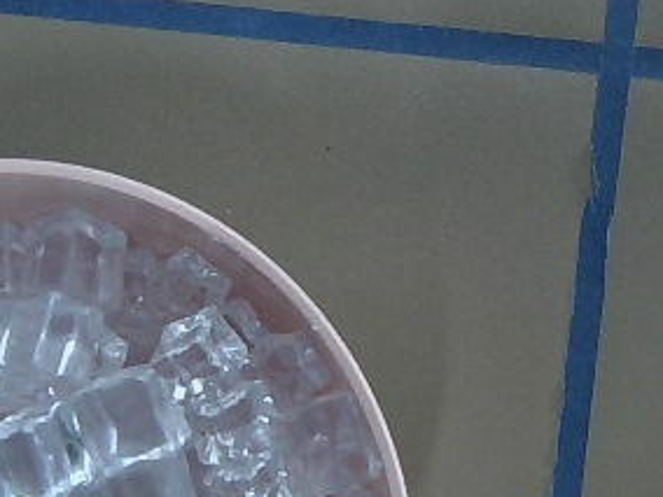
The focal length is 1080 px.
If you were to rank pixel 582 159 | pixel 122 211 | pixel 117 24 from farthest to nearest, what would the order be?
pixel 117 24 > pixel 582 159 > pixel 122 211

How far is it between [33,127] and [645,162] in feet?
0.660

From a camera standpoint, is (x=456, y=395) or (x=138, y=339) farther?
(x=456, y=395)

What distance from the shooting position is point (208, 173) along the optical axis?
1.184 ft

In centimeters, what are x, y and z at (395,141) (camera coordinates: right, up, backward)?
(2.1, 3.5, -35.2)

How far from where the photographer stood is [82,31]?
369 millimetres

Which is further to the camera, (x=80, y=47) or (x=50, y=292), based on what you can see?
(x=80, y=47)

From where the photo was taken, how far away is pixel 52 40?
0.371 meters

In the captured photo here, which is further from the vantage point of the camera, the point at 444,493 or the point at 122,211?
the point at 444,493

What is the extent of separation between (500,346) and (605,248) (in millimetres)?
46

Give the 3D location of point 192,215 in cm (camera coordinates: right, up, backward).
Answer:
(-3.3, 0.8, -26.1)

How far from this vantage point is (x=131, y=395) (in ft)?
0.971

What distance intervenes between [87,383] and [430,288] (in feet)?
0.366

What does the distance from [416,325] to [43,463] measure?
0.394 ft

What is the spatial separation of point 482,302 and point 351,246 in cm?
4.6

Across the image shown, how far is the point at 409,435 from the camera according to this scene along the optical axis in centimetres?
34.9

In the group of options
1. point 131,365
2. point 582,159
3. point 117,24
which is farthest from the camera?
point 117,24

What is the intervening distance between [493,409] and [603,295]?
0.168 feet

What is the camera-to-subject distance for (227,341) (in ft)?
0.993

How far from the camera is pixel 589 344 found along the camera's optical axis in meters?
0.340

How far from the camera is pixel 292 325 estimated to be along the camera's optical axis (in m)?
0.297

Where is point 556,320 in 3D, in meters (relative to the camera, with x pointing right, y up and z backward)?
(0.072, -0.023, -0.342)

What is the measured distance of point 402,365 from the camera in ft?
1.146
